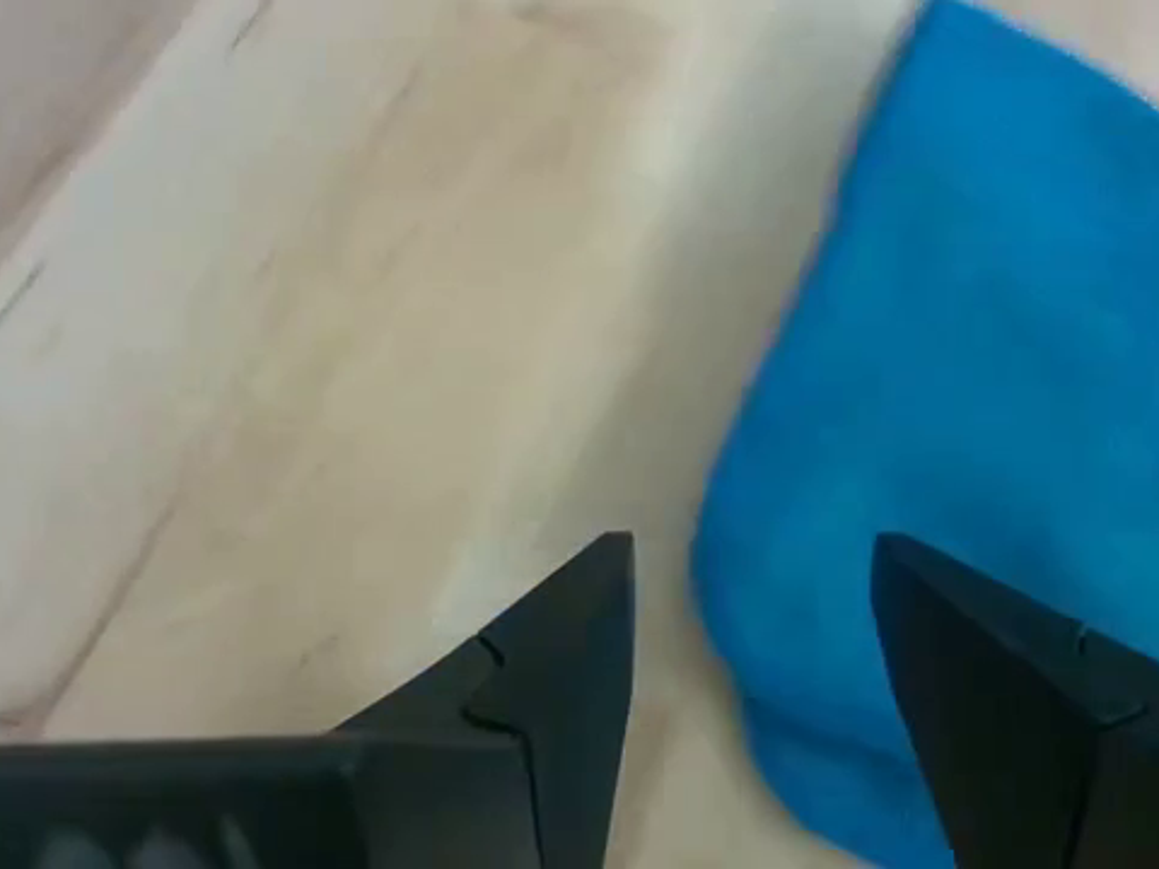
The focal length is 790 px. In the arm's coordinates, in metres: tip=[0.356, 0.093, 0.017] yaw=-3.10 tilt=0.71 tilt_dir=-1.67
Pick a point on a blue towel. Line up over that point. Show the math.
Blue towel: at (1114, 382)
Where the gripper would land: (749, 585)
Gap right in the picture ≈ 0.069 m
Gap up in the picture ≈ 0.037 m
Picture right, in the arm's axes = (cos(yaw), sin(yaw)) = (cos(-3.10), sin(-3.10)) = (-0.999, -0.042)
Picture up, in the arm's axes = (-sin(yaw), cos(yaw)) = (0.042, -0.999)
Move = gap right × picture right + gap up × picture up = 0.069 × (-0.999, -0.042) + 0.037 × (0.042, -0.999) = (-0.067, -0.040) m
New position = tip + move = (0.356, 0.093) + (-0.067, -0.040) = (0.289, 0.053) m
Distance to move = √((-0.067)² + (-0.040)²) = 0.078 m
Already lined up (within 0.02 m)? 0.078 ≥ 0.02, so no
